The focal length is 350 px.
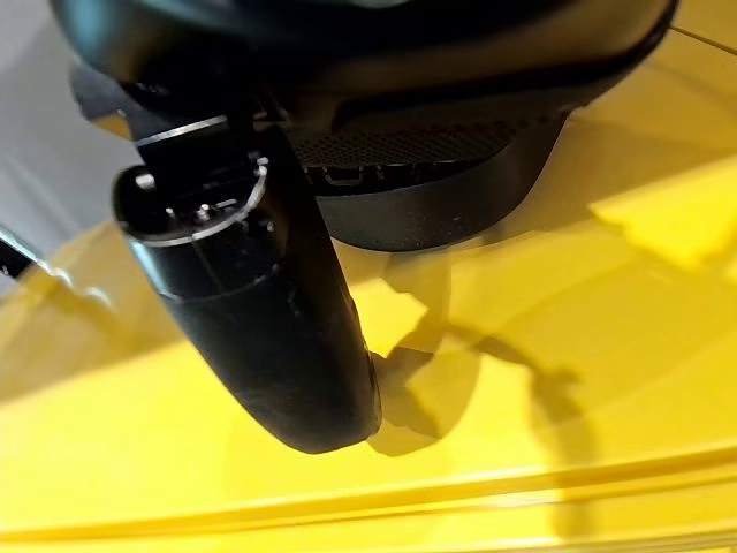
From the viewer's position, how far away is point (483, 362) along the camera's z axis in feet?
0.38

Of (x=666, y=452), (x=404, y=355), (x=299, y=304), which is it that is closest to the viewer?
(x=299, y=304)

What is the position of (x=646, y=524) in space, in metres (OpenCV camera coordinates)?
(0.068, 0.058, 0.084)

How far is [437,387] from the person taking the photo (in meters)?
0.11

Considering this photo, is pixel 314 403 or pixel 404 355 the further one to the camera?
pixel 404 355

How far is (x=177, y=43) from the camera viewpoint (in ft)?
0.15

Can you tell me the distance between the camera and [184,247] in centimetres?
5.5

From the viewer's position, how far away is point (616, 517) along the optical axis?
87 mm

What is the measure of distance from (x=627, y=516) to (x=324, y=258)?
9.9 centimetres

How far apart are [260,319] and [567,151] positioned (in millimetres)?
170

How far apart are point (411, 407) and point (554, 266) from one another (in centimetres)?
7.3

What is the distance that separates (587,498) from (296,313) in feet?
0.30

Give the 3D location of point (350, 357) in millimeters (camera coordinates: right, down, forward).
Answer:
(-4, 15, 74)

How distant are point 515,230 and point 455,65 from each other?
0.367ft

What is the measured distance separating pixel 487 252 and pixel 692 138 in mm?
95

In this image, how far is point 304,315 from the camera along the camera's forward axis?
0.07 meters

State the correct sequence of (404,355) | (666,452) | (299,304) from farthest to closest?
(404,355) → (666,452) → (299,304)

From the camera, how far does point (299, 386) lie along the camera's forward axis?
0.07 metres

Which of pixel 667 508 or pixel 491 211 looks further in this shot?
pixel 491 211

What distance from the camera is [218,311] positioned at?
6.1cm

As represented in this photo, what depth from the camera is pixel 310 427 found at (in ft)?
0.26

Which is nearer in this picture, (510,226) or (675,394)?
(675,394)

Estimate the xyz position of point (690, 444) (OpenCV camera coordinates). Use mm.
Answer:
(81, 39, 87)
